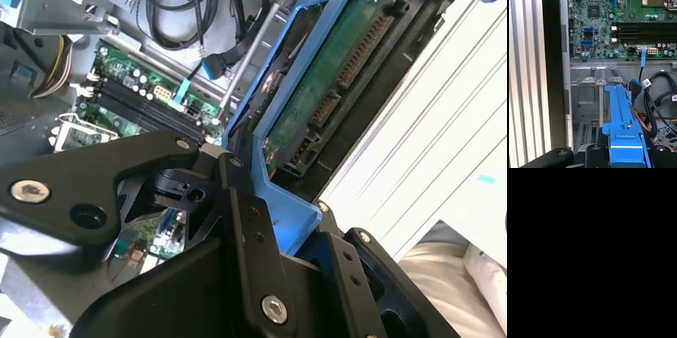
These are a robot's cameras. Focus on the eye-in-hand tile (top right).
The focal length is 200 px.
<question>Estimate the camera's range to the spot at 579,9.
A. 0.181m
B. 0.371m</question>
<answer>B</answer>
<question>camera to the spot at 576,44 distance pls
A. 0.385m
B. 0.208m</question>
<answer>A</answer>
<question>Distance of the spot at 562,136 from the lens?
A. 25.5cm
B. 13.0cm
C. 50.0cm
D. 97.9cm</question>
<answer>A</answer>
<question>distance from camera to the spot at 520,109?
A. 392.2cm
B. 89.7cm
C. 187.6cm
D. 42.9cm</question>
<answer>D</answer>
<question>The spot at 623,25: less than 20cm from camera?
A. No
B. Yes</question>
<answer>A</answer>
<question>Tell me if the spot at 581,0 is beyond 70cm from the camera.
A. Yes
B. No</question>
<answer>B</answer>
